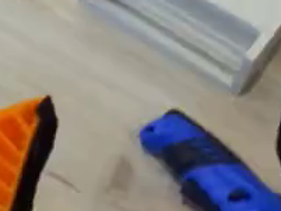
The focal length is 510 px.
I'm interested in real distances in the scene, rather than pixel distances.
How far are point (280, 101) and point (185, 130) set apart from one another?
11.4 centimetres

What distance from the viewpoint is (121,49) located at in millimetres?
472

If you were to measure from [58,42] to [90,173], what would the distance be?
133 mm

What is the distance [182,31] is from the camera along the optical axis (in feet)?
1.535

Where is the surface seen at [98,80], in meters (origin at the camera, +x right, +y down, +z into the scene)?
(-0.037, -0.022, 0.453)

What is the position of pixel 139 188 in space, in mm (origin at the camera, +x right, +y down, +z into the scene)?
(-1, 65, 405)

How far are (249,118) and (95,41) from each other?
157mm

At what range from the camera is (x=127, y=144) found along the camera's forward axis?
423mm

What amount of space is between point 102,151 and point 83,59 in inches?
3.68

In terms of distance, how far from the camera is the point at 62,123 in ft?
1.406

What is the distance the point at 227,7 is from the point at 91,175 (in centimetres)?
18.3

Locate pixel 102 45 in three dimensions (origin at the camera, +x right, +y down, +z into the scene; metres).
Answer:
(-0.035, -0.056, 0.472)

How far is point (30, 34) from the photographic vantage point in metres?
0.472

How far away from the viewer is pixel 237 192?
1.203 ft

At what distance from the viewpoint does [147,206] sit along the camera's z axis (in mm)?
398

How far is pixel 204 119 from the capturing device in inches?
17.37

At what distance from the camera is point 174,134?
392 millimetres
